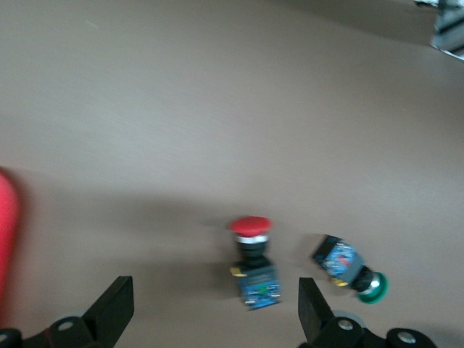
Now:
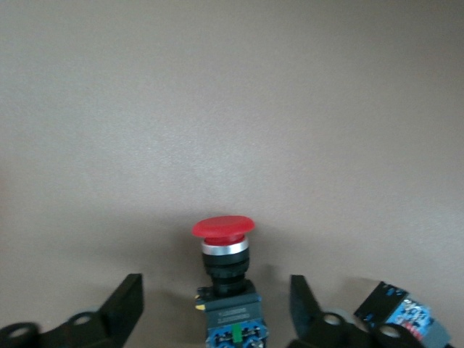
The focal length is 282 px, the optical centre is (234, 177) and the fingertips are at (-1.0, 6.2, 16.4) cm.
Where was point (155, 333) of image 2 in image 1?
[199, 288]
